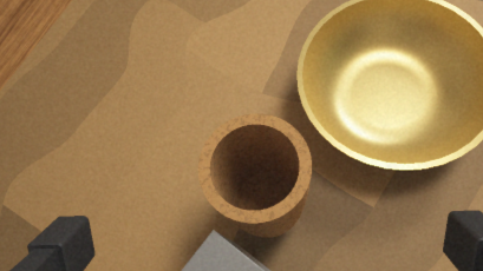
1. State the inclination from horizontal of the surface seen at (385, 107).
~0°
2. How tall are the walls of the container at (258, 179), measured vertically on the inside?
~7 centimeters
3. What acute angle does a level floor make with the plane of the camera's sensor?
~22°
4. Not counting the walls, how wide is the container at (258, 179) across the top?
~4 centimeters
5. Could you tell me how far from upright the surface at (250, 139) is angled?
~0°
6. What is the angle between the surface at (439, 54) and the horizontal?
~40°
